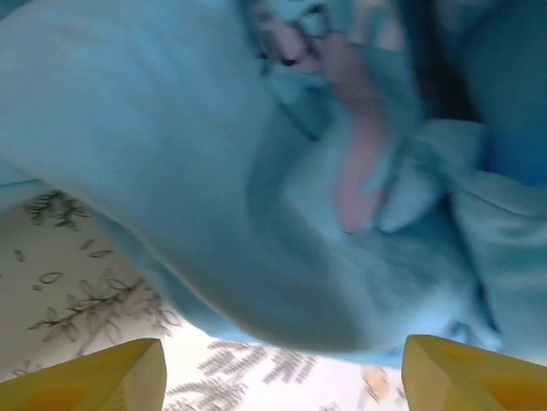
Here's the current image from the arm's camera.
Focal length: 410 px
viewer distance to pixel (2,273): 10.6cm
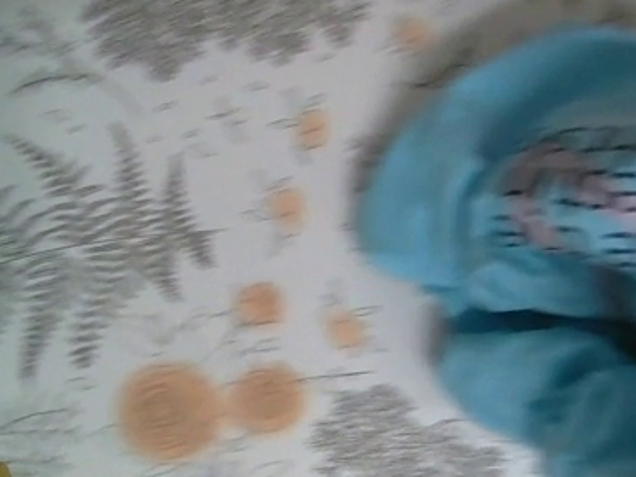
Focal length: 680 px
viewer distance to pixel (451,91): 27.5cm
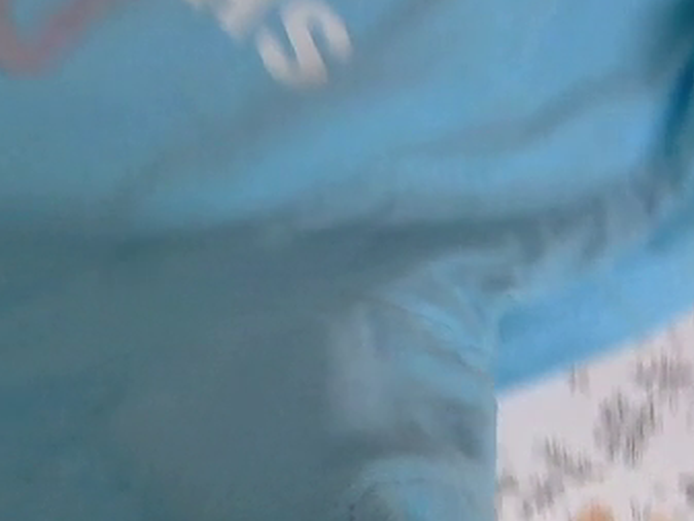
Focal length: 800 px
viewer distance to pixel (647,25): 32.9cm
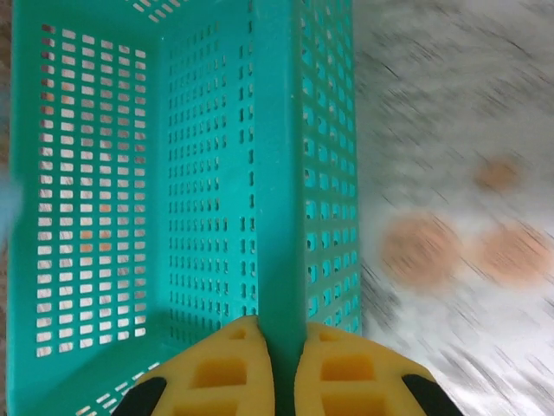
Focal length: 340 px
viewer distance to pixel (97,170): 22.6cm
